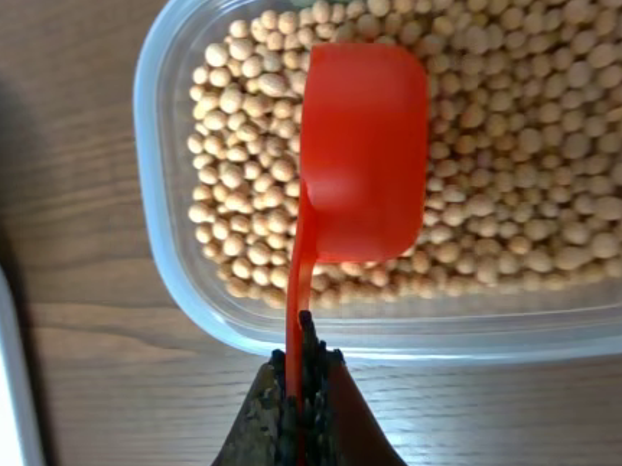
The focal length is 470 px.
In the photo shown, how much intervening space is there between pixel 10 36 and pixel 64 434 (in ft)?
0.707

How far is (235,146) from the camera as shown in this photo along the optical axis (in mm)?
150

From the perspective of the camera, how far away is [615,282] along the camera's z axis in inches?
5.08

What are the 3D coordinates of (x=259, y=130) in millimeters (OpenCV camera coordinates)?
(-17, -33, 150)

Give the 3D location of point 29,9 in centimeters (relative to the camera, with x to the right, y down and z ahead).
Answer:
(-14.4, -11.4, 23.0)

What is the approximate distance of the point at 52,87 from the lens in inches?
9.09

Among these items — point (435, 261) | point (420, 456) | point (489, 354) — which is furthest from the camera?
point (420, 456)

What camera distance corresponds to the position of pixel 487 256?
14.5 cm

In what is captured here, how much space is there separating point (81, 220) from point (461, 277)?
0.187 m

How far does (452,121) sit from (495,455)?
14.0cm

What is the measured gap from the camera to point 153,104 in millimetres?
140

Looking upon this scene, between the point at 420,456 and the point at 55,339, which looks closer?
the point at 420,456

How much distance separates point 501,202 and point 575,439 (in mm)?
109

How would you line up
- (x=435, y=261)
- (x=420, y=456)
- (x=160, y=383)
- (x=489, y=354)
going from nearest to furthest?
(x=489, y=354) < (x=435, y=261) < (x=420, y=456) < (x=160, y=383)

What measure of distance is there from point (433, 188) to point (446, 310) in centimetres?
3.7

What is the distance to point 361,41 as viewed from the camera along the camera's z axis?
0.464 ft

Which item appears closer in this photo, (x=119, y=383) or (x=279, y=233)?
(x=279, y=233)

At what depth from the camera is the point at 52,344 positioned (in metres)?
0.247

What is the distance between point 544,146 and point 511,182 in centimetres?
1.4

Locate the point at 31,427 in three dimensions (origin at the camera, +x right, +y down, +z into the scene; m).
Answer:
(-0.150, 0.104, 0.242)

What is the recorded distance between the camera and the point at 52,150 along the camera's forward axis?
0.770 feet

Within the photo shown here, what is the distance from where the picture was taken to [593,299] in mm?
128
